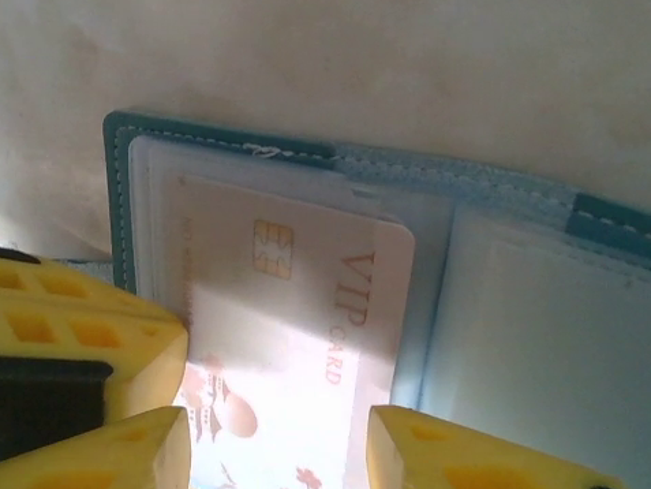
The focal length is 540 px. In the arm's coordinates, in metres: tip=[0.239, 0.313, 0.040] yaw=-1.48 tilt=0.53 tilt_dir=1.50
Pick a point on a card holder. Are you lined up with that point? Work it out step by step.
Card holder: at (558, 324)
Going straight down, the gripper lands at: (325, 373)
Gap right in the picture: about 0.039 m
Gap up in the picture: about 0.017 m
Picture right, in the arm's axes = (cos(yaw), sin(yaw)) = (cos(-1.48), sin(-1.48)) = (0.091, -0.996)
Picture up, in the arm's axes = (-sin(yaw), cos(yaw)) = (0.996, 0.091)
Move = gap right * picture right + gap up * picture up = 0.039 * (0.091, -0.996) + 0.017 * (0.996, 0.091) = (0.020, -0.037) m
Goal = tip + move = (0.239, 0.313) + (0.020, -0.037) = (0.259, 0.276) m
Distance to move = sqrt(0.020^2 + (-0.037)^2) = 0.042 m
Lined up (within 0.02 m)? 0.042 >= 0.02, so no
